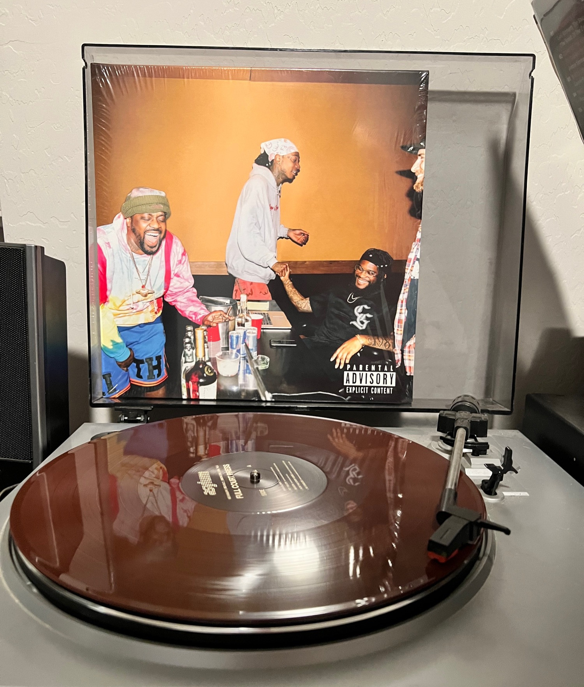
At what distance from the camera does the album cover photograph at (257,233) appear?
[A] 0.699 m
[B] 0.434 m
A
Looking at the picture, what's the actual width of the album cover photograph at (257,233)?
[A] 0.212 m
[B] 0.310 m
B
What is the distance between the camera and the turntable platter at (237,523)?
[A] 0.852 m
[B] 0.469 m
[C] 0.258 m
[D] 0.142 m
B
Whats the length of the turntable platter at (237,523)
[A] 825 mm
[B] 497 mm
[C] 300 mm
C
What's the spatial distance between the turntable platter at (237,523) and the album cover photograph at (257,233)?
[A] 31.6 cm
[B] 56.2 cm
A
